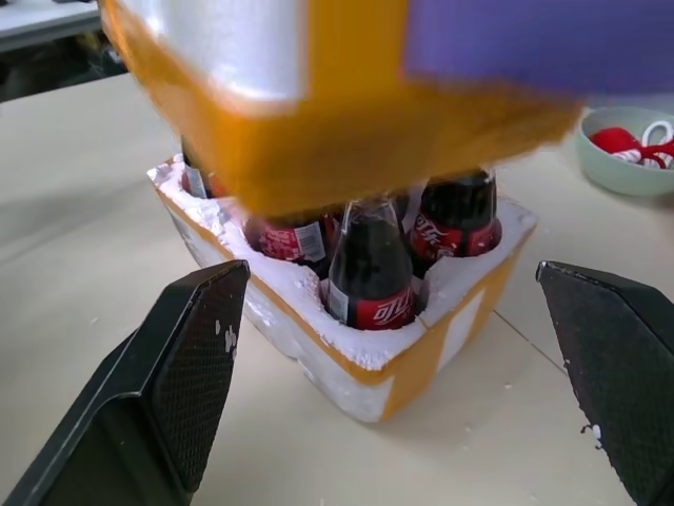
Q1. distance from camera to point <164, 322> in cm?
A1. It's about 6.8 centimeters away.

Q2. what depth is point <311, 408> at
Measure in cm.
A2. Around 29.2 centimeters.

Q3. What's the camera's distance to point <602, 343> in cm?
A3. Maybe 7.7 centimeters.

Q4. Does point <478, 289> appear deeper in the image than point <344, 228>? True or false?
A4. True

Q5. How far is point <602, 343> away from point <478, 289> in cm?
A5. Roughly 18.2 centimeters in a straight line.

Q6. From the camera's point of view, is point <575, 318> more than 5.5 centimeters away? True or false?
A6. True

